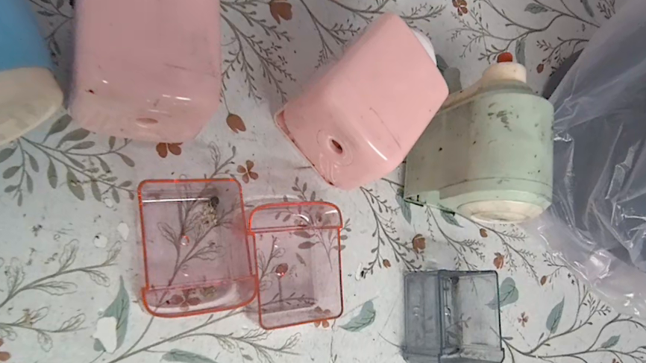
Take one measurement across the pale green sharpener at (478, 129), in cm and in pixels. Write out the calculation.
Physical size ≈ 7.6 cm
Edge pixels: (476, 221), (480, 79)
Size in pixels = √((480 - 476)² + (221 - 79)²) = 142 px
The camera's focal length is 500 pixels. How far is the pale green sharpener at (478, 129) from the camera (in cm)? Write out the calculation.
Distance from the camera = focal length × physical size / size in pixels = 500 × 7.6 / 142 = 26.8 cm
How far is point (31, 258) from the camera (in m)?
0.229
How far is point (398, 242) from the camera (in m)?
0.325
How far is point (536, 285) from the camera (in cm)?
38.7
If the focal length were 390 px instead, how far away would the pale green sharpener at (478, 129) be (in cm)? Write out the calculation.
Distance from the camera = focal length × physical size / size in pixels = 390 × 7.6 / 142 = 20.9 cm
